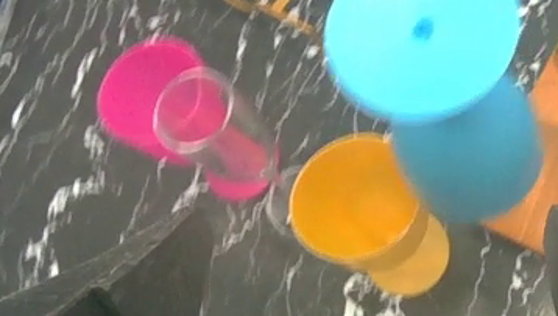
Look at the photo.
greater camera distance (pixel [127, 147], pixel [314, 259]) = pixel [127, 147]
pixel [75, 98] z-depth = 756 millimeters
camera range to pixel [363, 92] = 251 millimeters
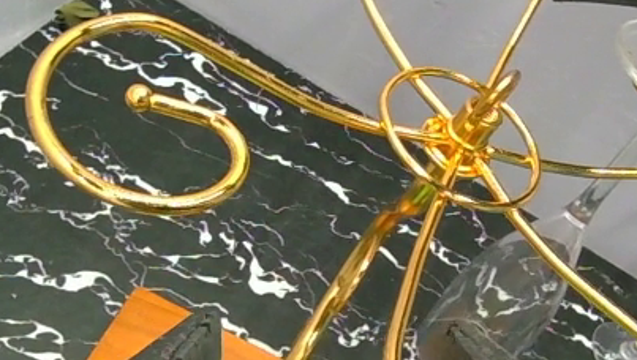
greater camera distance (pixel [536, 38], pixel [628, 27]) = pixel [536, 38]
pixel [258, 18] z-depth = 691 millimeters
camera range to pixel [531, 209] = 691 millimeters
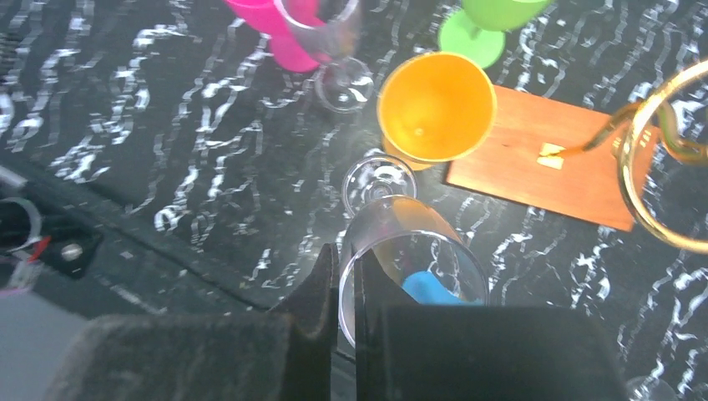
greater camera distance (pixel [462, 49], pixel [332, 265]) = pixel [462, 49]
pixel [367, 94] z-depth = 434 millimeters
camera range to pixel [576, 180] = 406 millimeters
